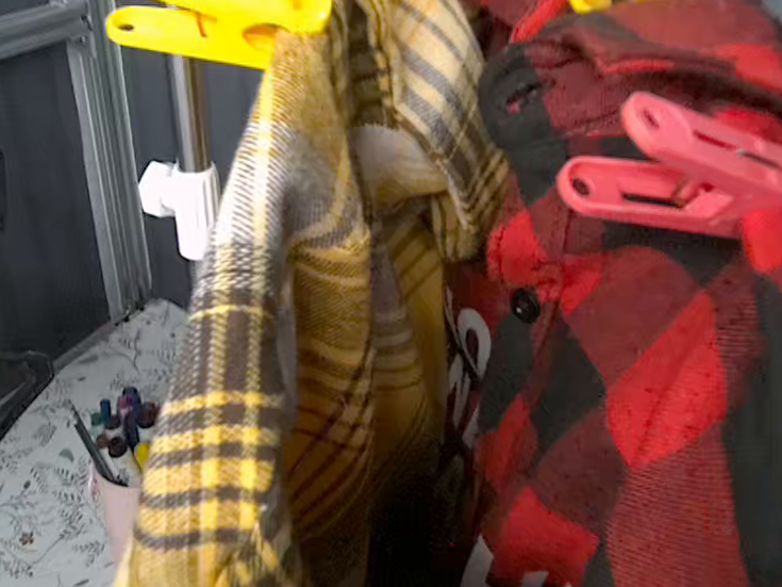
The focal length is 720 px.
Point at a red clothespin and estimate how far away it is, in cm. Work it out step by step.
Pixel: (718, 172)
Endpoints: (696, 232), (713, 117)
Size in the image = sqrt((713 - 696)^2 + (232 - 117)^2) = 116 px
True size: about 2.3 cm
Depth = focal length * true size / size in the image = 720 * 2.3 / 116 = 14.3 cm
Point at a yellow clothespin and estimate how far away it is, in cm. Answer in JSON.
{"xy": [229, 17], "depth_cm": 18.3}
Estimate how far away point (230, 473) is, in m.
0.147
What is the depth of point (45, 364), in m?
0.406
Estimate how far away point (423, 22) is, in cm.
22.7
